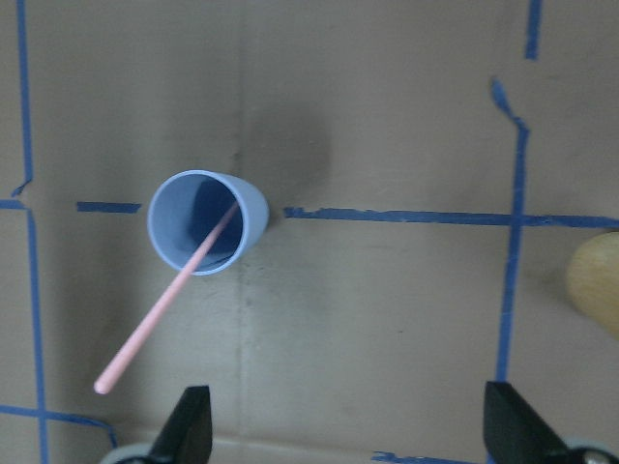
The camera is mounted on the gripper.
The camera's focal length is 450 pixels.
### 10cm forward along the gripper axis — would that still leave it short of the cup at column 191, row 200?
Yes

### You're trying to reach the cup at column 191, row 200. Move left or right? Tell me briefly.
The answer is left.

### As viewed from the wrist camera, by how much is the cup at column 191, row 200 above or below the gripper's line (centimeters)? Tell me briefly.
6.4cm up.

